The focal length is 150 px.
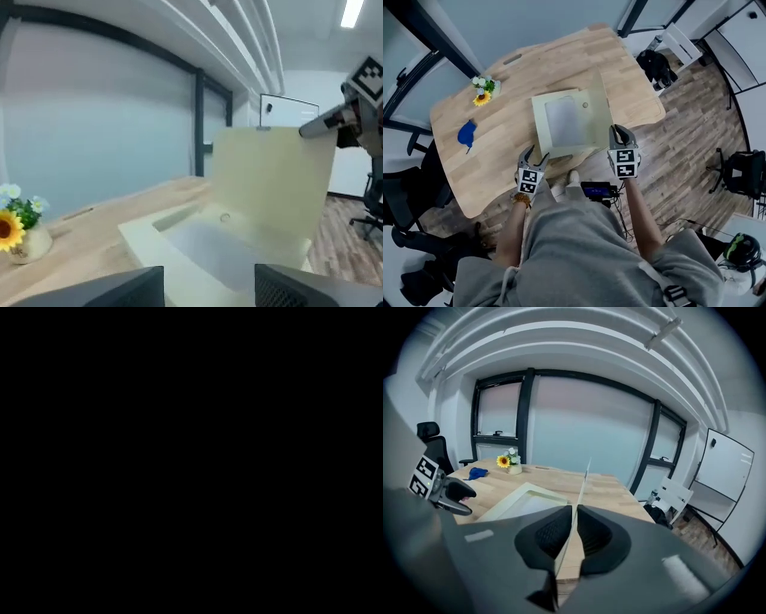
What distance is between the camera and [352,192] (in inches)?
72.56

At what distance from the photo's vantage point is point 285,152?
0.279 meters

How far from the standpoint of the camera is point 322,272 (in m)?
0.620

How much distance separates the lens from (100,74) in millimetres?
893

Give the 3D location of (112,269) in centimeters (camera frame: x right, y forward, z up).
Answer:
(-16.3, 22.2, -21.0)

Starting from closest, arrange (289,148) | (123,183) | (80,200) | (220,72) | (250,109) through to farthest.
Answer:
(289,148) → (80,200) → (123,183) → (220,72) → (250,109)

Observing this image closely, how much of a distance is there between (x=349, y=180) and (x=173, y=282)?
3.447m

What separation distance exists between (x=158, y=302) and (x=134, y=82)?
49.89 inches

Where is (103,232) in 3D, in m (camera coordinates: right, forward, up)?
(-0.251, 0.354, -0.201)

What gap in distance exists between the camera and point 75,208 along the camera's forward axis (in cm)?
75.2

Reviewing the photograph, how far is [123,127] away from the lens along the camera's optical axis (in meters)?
1.046

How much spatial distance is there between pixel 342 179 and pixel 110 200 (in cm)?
345.7

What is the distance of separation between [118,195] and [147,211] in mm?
638

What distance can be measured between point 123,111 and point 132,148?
10.16 inches

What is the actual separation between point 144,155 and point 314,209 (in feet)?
3.773

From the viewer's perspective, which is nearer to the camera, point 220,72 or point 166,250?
point 166,250

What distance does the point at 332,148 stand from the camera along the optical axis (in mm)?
210

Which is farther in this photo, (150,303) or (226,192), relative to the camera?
(226,192)

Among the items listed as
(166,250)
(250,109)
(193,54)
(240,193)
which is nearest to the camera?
(166,250)

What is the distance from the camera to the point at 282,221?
0.876ft

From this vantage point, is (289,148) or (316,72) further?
(316,72)

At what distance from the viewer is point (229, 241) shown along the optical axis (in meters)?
0.275

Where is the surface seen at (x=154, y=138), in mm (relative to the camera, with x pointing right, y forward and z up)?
(-304, 1270, 123)
